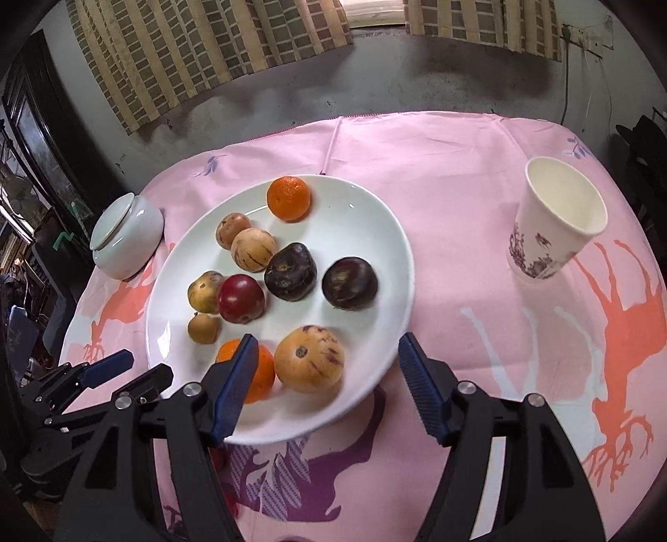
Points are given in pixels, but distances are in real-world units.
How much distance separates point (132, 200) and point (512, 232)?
1.476 feet

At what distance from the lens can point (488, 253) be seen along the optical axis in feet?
0.619

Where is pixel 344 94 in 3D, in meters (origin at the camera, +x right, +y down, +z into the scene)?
(0.047, -0.568, 0.676)

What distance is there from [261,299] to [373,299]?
0.087 metres

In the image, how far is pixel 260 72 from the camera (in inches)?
24.23

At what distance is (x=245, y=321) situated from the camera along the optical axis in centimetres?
19.8

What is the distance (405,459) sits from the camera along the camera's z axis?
0.427 ft

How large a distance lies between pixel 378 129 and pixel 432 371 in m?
0.331

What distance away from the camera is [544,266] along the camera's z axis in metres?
0.140

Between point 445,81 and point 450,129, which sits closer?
point 450,129

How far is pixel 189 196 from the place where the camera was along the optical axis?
0.345 meters

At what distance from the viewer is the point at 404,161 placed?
264 millimetres

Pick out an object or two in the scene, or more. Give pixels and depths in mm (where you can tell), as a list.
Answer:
- paper cup [557,217]
- small brown fruit [203,328]: 192 mm
- white plate [375,217]: 212 mm
- pale green lidded jar [125,236]: 266 mm
- dark purple fruit [349,282]: 182 mm
- tan striped fruit [309,359]: 147 mm

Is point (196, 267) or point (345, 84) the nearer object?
point (196, 267)

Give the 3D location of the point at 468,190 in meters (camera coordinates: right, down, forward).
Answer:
(0.140, -0.084, 0.224)

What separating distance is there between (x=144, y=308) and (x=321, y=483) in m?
0.276

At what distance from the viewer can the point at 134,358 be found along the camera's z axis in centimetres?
22.2

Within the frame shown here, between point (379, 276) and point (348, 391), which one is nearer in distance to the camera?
point (348, 391)
